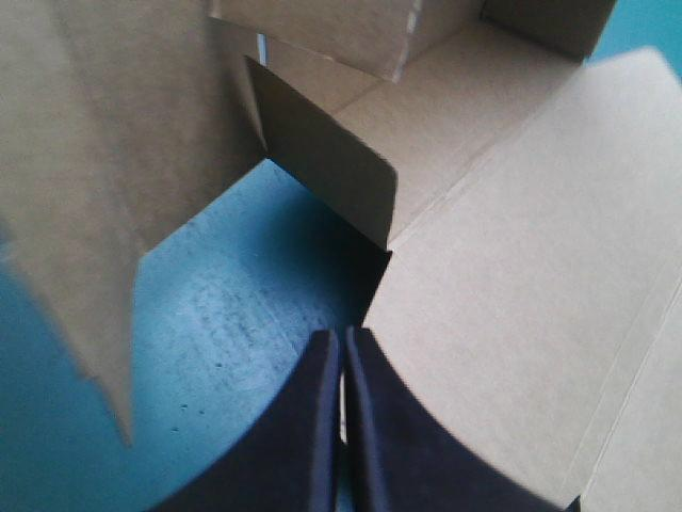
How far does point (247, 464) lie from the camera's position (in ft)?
0.23

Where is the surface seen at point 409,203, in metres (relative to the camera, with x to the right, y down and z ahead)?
(0.052, -0.019, 0.377)

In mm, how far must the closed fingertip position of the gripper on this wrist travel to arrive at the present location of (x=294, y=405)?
37

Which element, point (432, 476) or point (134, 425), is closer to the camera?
point (432, 476)

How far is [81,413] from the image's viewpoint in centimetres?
30.1

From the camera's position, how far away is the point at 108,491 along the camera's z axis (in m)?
0.29

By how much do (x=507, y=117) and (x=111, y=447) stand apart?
36.5 centimetres

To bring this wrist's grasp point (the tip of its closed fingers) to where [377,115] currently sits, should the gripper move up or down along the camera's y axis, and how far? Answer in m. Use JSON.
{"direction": "up", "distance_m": 0.119}

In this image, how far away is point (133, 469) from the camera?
0.976ft

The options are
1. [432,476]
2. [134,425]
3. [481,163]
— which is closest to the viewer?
[432,476]

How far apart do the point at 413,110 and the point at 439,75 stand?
0.148 feet

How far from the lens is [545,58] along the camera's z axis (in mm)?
468

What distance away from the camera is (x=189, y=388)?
318mm

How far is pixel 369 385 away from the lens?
90 mm

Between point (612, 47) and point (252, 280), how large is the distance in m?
0.42

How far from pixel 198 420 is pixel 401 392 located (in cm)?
25.8

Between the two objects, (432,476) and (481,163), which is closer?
(432,476)

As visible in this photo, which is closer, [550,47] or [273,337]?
[273,337]

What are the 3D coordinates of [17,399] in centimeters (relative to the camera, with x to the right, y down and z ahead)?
(-17.7, 9.4, 29.5)

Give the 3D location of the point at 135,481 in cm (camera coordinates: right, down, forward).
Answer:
(-11.2, 14.0, 29.6)

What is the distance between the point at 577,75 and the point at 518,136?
100 millimetres

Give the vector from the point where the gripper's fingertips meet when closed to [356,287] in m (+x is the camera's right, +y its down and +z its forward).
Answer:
(0.012, 0.009, 0.246)

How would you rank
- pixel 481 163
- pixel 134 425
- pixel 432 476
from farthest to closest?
pixel 481 163 → pixel 134 425 → pixel 432 476

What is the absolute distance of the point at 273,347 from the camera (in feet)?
1.11

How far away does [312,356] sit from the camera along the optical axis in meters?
0.10

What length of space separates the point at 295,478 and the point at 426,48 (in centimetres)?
42.2

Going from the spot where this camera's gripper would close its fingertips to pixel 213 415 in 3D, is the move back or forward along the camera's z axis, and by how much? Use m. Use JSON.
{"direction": "forward", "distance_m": 0.196}
